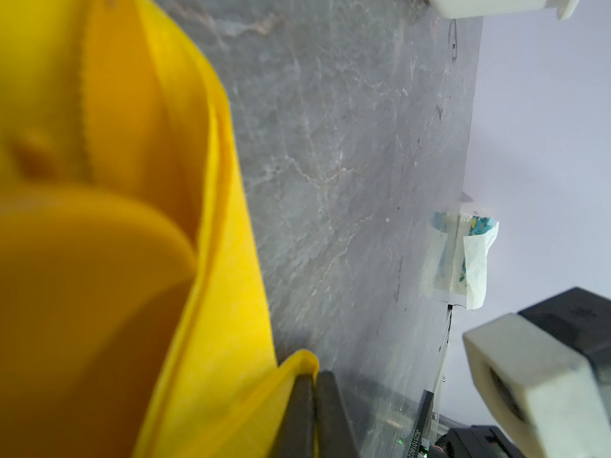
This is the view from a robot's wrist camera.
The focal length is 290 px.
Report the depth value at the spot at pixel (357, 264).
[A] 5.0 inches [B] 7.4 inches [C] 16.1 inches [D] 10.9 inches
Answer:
A
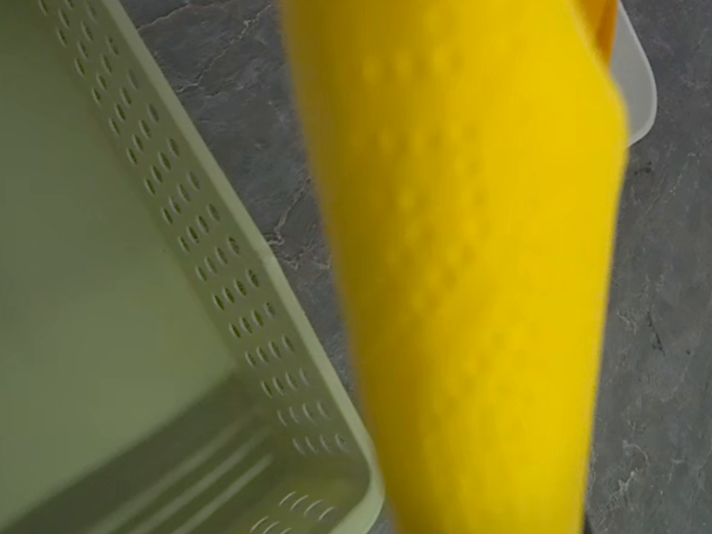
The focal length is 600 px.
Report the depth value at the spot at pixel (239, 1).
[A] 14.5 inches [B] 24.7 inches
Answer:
A
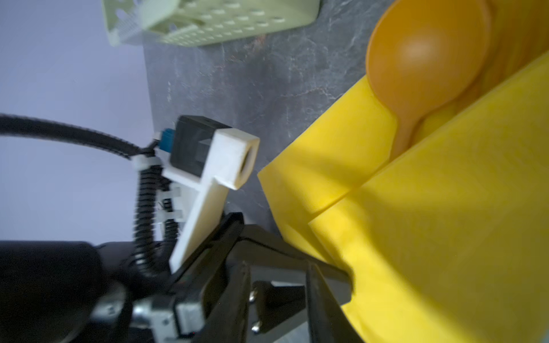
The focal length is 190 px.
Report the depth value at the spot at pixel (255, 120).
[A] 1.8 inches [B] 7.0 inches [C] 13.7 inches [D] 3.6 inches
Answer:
B
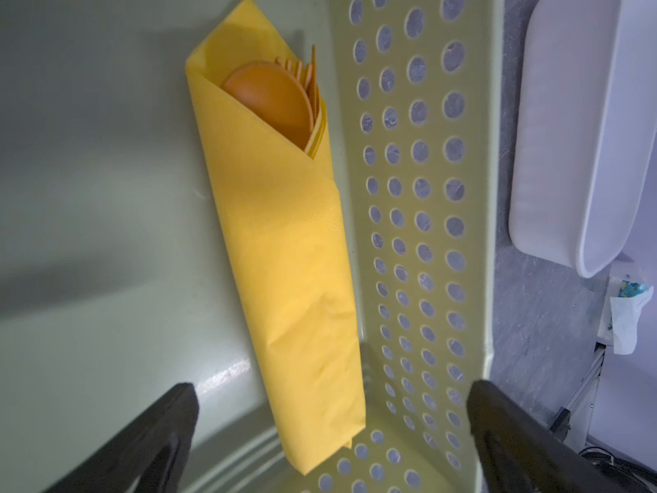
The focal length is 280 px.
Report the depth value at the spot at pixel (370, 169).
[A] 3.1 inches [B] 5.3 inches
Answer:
B
